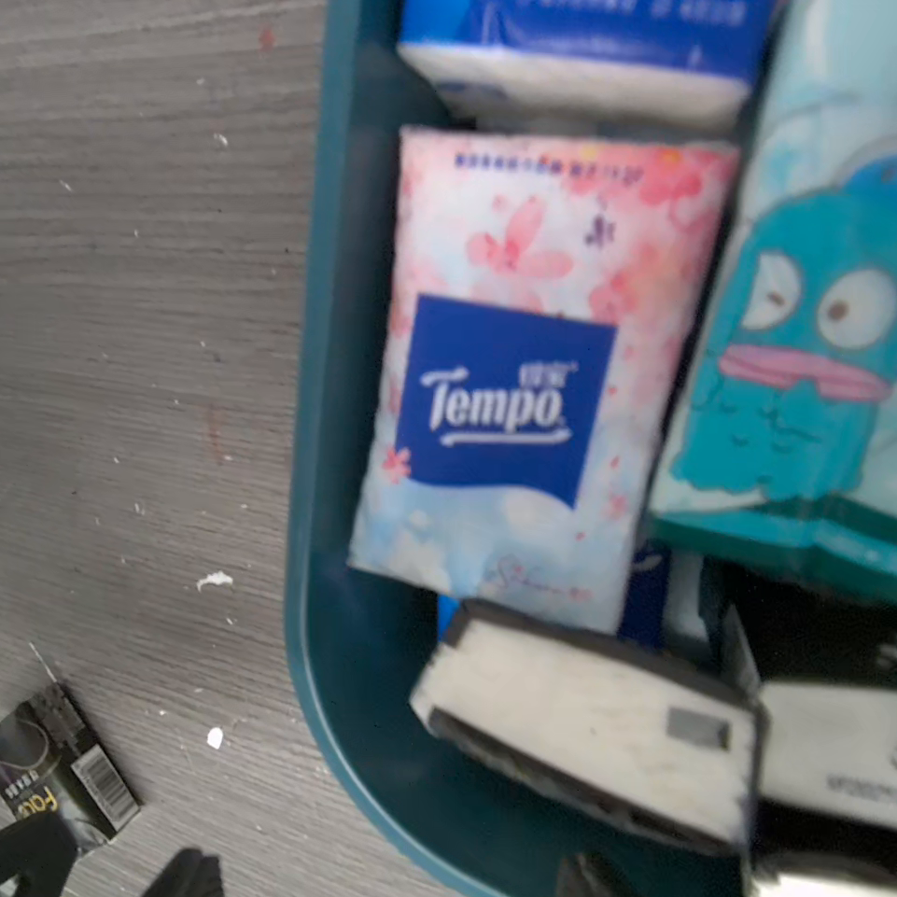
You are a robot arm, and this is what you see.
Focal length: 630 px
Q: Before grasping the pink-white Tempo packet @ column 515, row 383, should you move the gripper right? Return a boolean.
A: True
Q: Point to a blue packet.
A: column 585, row 33
